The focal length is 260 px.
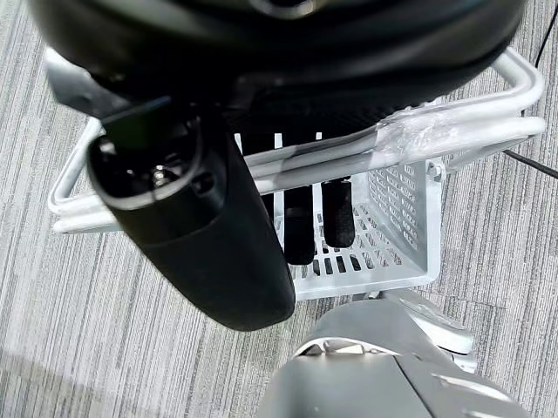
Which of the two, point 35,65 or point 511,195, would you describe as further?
point 35,65

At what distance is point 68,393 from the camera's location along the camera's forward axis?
0.733 m

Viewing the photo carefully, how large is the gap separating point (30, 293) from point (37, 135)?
19.42 inches

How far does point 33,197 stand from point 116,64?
107.0cm

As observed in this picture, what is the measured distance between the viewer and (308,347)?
15.3 cm

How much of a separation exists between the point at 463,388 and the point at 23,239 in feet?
3.667

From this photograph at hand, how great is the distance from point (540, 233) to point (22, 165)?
141.2cm

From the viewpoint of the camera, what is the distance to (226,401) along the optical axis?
0.636 metres

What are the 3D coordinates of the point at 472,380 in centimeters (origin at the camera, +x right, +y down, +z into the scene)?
(9.2, 7.8, 12.3)

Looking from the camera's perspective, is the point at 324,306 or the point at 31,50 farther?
the point at 31,50

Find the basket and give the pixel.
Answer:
[398, 209]

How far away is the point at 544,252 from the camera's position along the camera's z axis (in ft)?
1.757

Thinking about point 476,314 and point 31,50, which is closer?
point 476,314

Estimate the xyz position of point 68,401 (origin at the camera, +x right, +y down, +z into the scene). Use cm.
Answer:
(-58.5, 52.0, 73.0)

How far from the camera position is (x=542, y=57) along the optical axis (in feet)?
1.910

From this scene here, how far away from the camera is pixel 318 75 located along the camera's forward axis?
0.046 meters

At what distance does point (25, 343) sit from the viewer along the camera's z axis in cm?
77.8

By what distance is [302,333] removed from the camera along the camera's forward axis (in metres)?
0.610
